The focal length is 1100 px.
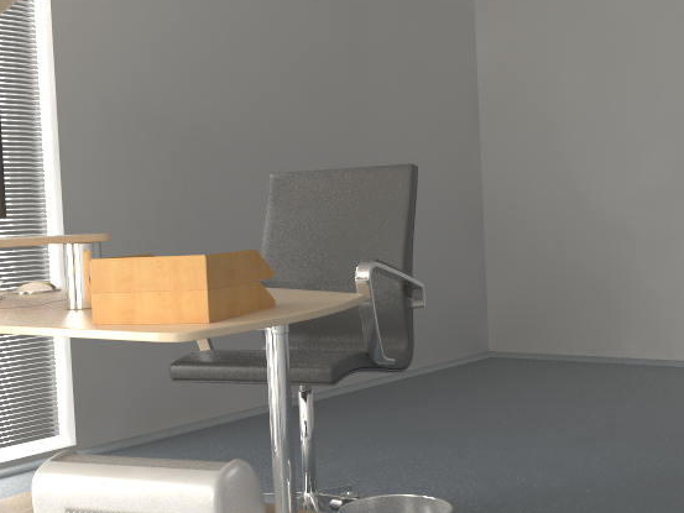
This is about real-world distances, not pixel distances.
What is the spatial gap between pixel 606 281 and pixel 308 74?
2103 mm

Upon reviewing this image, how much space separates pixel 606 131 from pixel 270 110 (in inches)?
80.5

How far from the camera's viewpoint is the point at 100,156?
4.42 metres

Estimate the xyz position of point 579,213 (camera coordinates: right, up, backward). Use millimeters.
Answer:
(1355, 247, -6281)

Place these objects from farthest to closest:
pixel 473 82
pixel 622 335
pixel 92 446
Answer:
pixel 473 82 → pixel 622 335 → pixel 92 446

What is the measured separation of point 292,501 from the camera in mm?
2102

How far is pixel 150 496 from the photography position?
2070 millimetres

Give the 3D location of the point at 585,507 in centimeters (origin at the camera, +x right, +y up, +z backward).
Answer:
(73, -75, -327)

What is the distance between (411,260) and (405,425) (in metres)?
1.61

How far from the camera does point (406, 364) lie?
3.15 meters

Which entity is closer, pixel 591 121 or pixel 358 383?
pixel 358 383

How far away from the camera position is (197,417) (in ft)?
15.8

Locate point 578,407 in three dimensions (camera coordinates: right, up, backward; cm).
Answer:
(105, -67, -489)

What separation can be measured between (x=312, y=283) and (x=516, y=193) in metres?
3.48

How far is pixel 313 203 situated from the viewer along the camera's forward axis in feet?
11.0

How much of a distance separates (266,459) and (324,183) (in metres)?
1.28

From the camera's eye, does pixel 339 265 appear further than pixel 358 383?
No

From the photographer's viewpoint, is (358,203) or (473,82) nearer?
(358,203)

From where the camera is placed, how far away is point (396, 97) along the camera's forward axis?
6000 millimetres

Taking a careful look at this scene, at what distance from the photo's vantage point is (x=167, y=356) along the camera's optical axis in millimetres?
4684

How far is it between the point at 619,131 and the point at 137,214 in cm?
288

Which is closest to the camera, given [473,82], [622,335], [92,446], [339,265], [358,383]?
[339,265]

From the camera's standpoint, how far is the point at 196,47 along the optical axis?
4.84 m
